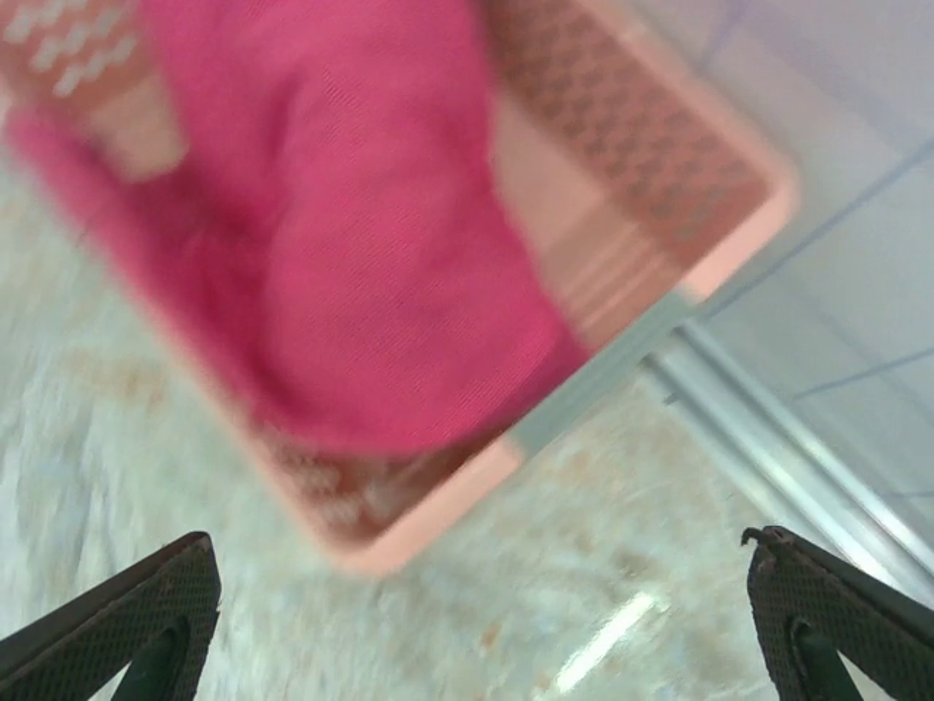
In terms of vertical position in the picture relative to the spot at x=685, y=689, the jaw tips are further up.
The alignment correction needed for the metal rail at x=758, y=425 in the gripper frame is 133mm to the right and 77mm down.
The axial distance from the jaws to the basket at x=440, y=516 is 60mm.
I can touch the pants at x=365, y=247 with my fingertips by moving 36mm to the left, 24mm up and 106mm forward.
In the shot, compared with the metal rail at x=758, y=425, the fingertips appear lower.
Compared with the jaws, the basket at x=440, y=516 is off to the left.
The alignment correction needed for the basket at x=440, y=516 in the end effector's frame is 12mm to the left and 44mm down.
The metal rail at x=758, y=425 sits 222mm from the gripper's fingertips.
